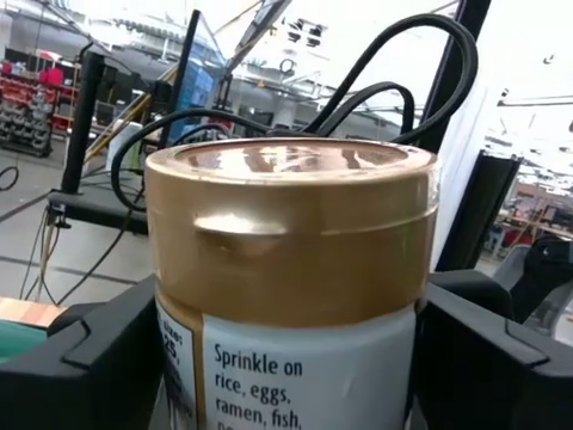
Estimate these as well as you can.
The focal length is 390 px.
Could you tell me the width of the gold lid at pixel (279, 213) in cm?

4.7 cm

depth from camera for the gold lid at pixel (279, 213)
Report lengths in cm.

5.3 cm

